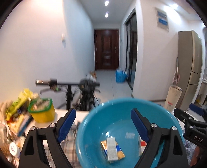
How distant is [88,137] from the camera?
0.189m

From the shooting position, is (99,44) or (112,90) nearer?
(112,90)

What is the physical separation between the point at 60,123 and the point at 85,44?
7.765 feet

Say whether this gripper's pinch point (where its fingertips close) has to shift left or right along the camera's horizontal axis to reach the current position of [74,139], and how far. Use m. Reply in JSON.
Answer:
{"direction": "left", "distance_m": 0.102}

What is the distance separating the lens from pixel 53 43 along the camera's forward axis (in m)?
0.701

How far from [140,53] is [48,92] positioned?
1.555 metres

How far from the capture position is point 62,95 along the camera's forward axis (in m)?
1.028

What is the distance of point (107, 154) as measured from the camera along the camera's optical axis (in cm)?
16.2

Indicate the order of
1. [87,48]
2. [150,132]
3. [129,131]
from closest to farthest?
[150,132] < [129,131] < [87,48]

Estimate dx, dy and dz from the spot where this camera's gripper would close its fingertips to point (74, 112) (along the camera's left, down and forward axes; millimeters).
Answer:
(41, 2, -28)

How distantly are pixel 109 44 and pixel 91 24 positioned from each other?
1329 mm

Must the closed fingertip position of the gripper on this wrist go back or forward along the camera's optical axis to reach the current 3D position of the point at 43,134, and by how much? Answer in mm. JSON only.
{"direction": "back", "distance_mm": 80}

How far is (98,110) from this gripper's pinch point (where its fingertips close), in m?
0.145

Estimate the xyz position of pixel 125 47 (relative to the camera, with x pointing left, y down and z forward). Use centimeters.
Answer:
(-87.5, -154.6, 269.7)

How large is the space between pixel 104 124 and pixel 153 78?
4.862 ft

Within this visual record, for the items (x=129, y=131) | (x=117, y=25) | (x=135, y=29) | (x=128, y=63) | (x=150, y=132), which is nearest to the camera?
(x=150, y=132)

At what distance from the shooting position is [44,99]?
1.023 ft

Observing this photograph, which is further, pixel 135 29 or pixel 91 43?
pixel 91 43

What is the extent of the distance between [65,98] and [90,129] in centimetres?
103.1

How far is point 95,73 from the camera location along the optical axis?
2747mm

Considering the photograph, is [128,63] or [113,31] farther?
[113,31]

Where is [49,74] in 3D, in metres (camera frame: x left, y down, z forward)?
(0.593, -0.142, 0.715)

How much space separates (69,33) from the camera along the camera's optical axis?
102.8 cm

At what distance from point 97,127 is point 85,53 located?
226.8 cm

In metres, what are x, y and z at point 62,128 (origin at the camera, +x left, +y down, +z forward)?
(0.043, 0.043, 0.067)

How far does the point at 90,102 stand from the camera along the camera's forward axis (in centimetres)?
115.6

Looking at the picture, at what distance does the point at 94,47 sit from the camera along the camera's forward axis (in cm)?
346.8
